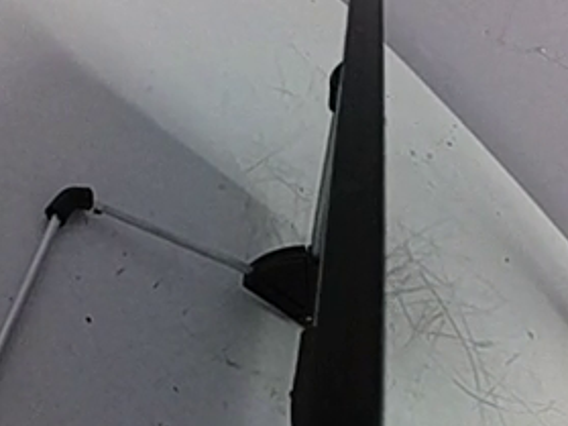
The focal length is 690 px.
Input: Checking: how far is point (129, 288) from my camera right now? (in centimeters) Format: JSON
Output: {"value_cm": 30.6}
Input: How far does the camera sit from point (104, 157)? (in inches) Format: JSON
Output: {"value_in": 13.8}
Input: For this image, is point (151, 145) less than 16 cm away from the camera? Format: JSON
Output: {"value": false}
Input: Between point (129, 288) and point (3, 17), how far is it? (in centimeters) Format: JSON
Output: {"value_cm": 18.9}
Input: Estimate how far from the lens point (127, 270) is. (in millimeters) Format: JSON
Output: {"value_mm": 312}
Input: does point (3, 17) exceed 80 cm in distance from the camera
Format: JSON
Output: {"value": false}
